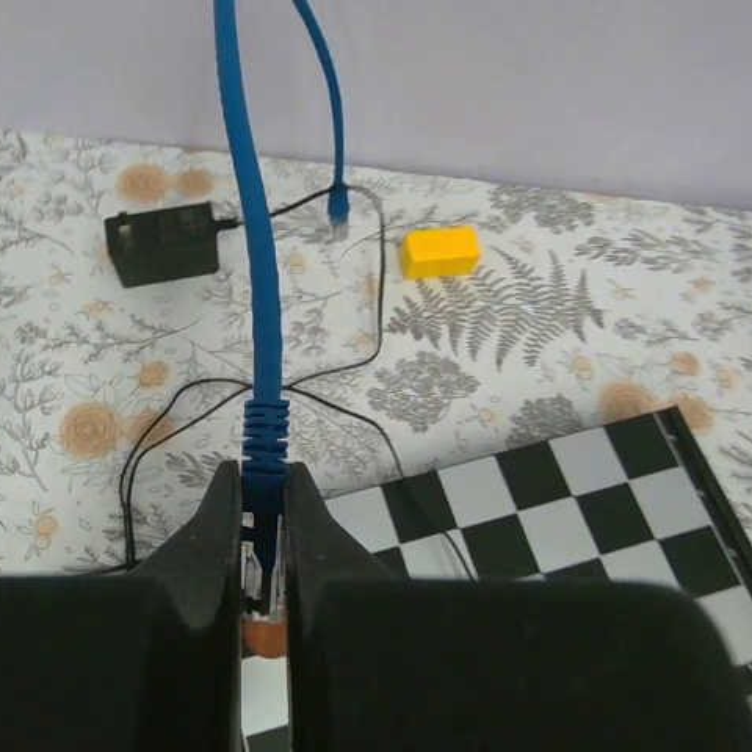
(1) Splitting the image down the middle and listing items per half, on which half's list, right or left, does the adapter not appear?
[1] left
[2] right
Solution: 2
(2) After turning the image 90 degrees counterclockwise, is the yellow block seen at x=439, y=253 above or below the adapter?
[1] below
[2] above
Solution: 2
